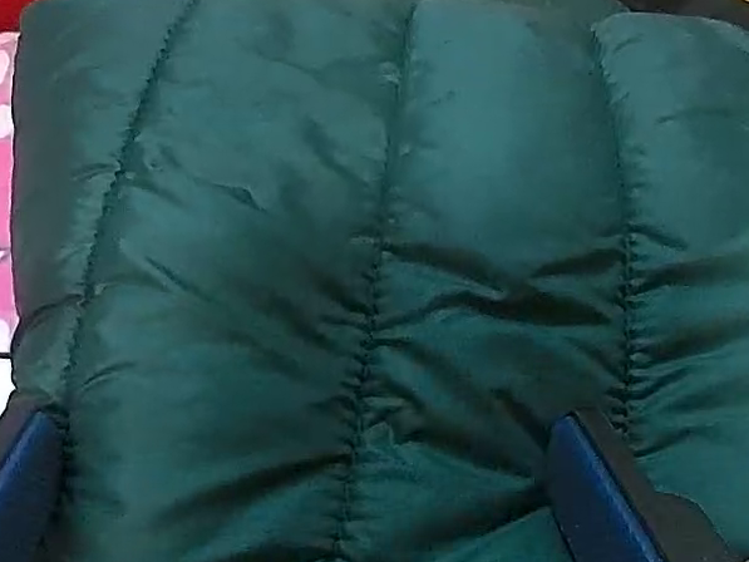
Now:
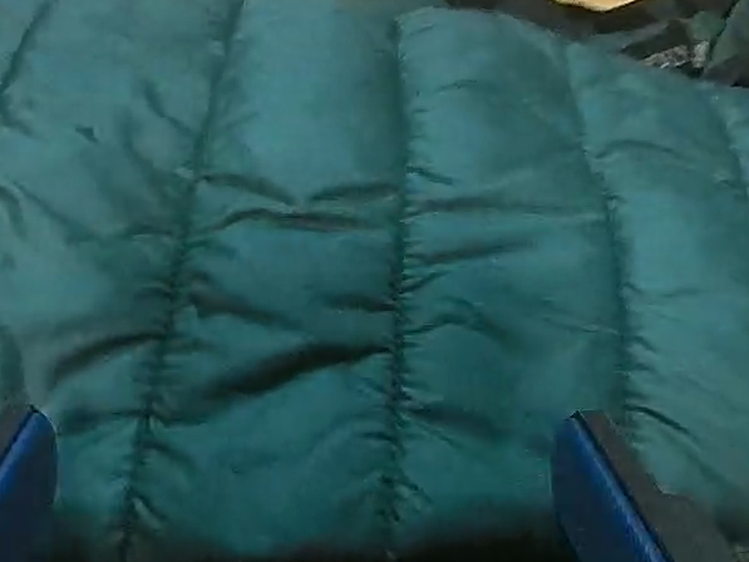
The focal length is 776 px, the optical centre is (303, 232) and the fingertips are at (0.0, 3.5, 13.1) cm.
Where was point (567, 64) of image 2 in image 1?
out of view
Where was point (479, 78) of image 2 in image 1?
[697, 98]
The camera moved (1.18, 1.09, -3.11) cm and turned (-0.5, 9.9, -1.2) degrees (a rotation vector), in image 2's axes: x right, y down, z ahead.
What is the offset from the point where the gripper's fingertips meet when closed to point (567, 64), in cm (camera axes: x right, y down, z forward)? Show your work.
Match in image 1: out of view, so can't triangulate
Estimated depth ≈ 21.0 cm
Right of the camera ≈ 7.6 cm
Down from the camera ≈ -4.8 cm
Offset = (right, down, depth) − fingertips = (7.6, -4.8, 21.0) − (0.0, 3.5, 13.1) = (7.6, -8.3, 7.9) cm
Between the fingers? no
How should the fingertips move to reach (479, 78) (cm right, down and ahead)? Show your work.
Match in image 1: (697, 98)
Lens distortion: too large to triangulate
Estimated depth ≈ 19.6 cm
Right of the camera ≈ 4.6 cm
Down from the camera ≈ -4.0 cm
Offset = (right, down, depth) − fingertips = (4.6, -4.0, 19.6) − (0.0, 3.5, 13.1) = (4.6, -7.5, 6.5) cm
Between the fingers? no
